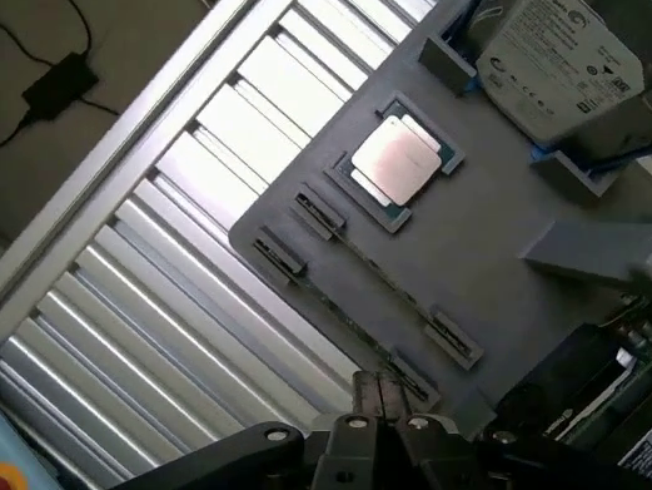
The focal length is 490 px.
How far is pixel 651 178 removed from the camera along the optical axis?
0.963ft

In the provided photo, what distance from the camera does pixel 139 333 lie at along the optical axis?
0.320 metres

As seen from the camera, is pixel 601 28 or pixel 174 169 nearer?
pixel 601 28

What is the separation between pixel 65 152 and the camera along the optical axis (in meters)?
1.174

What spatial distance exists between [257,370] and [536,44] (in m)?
0.239

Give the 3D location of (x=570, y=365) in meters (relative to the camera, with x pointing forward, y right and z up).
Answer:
(0.249, 0.126, -0.062)

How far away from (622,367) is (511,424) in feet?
0.201

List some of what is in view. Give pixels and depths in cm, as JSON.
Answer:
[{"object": "ram", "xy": [349, 315], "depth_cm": 30.5}, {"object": "grey parts tray", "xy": [488, 253], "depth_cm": 29.8}]

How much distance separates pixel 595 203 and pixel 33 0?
133.8 cm

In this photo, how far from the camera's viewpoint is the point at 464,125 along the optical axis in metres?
0.296

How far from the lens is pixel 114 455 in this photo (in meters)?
0.324

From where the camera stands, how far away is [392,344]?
30.3 centimetres

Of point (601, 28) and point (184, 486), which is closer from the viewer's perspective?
point (184, 486)

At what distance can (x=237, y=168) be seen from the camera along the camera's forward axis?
1.030 ft

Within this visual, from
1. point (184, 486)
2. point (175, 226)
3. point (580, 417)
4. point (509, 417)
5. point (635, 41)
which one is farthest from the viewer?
point (175, 226)

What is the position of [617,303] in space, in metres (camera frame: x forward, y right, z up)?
(0.294, 0.178, -0.036)

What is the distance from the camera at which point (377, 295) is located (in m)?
0.303

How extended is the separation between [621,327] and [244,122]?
0.797ft
